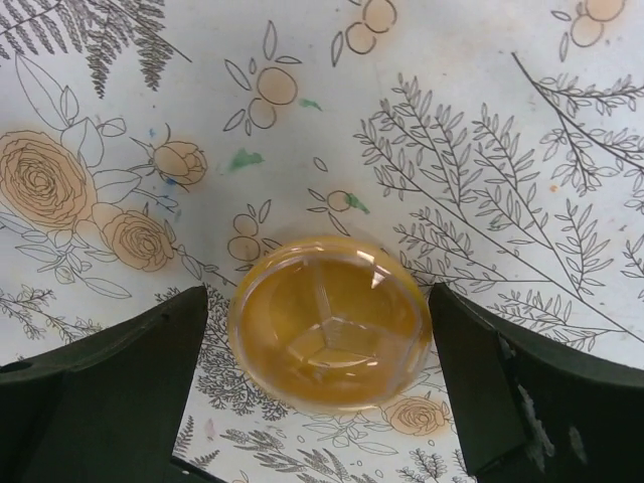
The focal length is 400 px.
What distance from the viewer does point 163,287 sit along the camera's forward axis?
0.165 m

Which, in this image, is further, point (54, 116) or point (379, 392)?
point (379, 392)

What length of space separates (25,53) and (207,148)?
0.064 meters

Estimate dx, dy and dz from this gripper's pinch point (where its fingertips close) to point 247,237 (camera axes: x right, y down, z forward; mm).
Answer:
(-27, -22, 2)

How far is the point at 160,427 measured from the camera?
4.19 inches

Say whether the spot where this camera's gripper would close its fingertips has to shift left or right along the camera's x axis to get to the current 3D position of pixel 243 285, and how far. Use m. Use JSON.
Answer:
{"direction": "left", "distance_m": 0.029}

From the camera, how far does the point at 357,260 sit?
0.142 meters

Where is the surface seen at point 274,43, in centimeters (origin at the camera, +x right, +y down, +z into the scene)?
(-1.5, -6.1, 11.9)

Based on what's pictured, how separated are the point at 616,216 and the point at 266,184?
0.121 meters

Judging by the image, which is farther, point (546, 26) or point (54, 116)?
point (54, 116)

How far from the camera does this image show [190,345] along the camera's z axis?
0.427 feet

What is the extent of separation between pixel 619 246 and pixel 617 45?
0.218ft

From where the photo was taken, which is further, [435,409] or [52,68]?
[435,409]

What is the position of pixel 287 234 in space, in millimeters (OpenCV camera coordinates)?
(-13, -4, 148)

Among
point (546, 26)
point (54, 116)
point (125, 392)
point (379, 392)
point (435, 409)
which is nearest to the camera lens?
point (125, 392)

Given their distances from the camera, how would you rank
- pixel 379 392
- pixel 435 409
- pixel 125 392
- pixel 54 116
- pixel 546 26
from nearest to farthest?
pixel 125 392, pixel 546 26, pixel 54 116, pixel 379 392, pixel 435 409

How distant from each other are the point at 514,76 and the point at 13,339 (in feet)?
0.783

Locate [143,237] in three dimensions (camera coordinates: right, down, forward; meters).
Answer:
(-0.071, -0.003, 0.155)

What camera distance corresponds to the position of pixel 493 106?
0.121 m

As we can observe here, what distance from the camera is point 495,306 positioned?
0.506 feet

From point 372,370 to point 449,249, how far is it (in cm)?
5.7

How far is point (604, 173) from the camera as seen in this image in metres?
0.127

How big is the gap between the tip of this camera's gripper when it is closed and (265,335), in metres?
0.028

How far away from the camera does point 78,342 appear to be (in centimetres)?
9.2

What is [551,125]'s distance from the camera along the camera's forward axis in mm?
122

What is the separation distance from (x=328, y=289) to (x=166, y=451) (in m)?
0.073

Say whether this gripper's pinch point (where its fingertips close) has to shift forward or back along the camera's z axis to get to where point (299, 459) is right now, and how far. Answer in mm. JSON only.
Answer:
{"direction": "forward", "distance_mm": 61}
